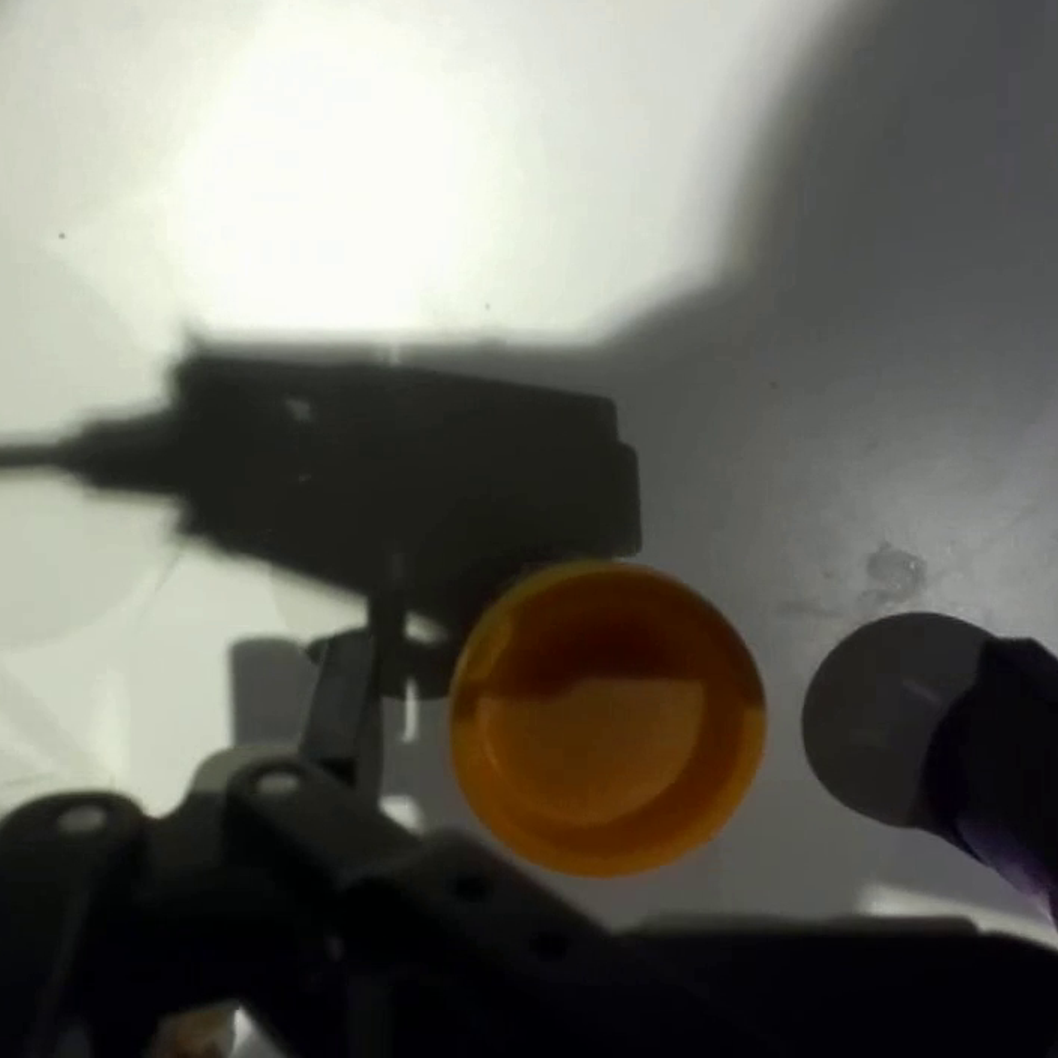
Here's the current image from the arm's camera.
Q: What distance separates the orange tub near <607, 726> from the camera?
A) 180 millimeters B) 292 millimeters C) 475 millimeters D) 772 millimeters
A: A
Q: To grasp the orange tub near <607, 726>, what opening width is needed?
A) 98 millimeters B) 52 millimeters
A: B
